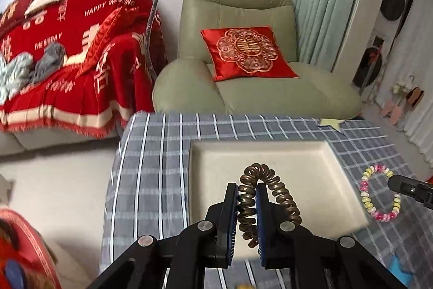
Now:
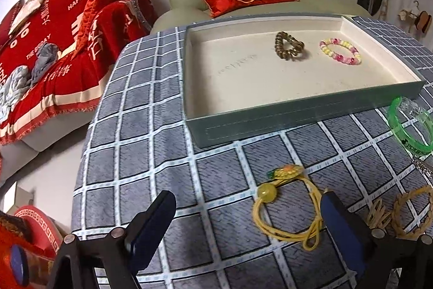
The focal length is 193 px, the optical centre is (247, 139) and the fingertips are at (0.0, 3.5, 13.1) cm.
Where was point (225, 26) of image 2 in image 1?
[224, 144]
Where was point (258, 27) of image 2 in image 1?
[251, 148]
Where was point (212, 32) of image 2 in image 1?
[211, 147]
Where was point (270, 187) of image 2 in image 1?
out of view
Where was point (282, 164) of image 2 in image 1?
[243, 280]
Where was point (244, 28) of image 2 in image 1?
[239, 147]
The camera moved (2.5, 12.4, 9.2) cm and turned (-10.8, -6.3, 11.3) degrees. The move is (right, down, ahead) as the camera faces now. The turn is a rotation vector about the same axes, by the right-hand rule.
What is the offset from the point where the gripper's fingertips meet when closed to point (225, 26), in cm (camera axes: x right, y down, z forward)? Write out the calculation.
Same point in image 1: (224, 144)
Lens distortion: too large to triangulate
Depth ≈ 26.5 cm
Right of the camera ≈ -3.4 cm
Down from the camera ≈ -17.7 cm
Offset = (right, down, depth) − fingertips = (-3.4, -17.7, 26.5) − (0.0, 3.5, 13.1) = (-3.4, -21.2, 13.4) cm
Between the fingers? no
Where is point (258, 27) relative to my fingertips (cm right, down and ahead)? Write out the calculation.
Same point in image 1: (251, 148)
Lens distortion: too large to triangulate
Depth ≈ 27.9 cm
Right of the camera ≈ 1.8 cm
Down from the camera ≈ -18.3 cm
Offset = (right, down, depth) − fingertips = (1.8, -18.3, 27.9) − (0.0, 3.5, 13.1) = (1.8, -21.8, 14.8) cm
Between the fingers? no
